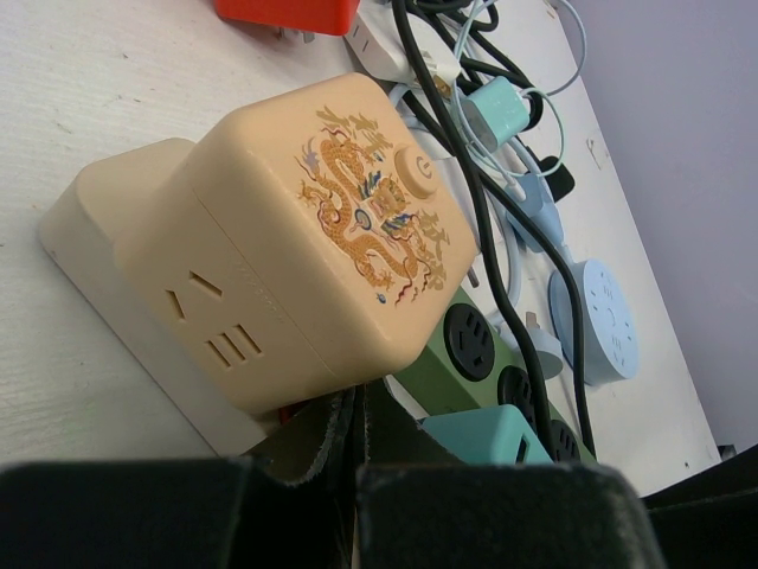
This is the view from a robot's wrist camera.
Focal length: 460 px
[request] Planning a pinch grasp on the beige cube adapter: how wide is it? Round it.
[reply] 2 inches.
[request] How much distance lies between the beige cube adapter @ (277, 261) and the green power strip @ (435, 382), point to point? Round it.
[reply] 6 inches.
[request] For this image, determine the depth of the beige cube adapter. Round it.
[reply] 3 inches.
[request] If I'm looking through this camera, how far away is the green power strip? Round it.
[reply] 8 inches.
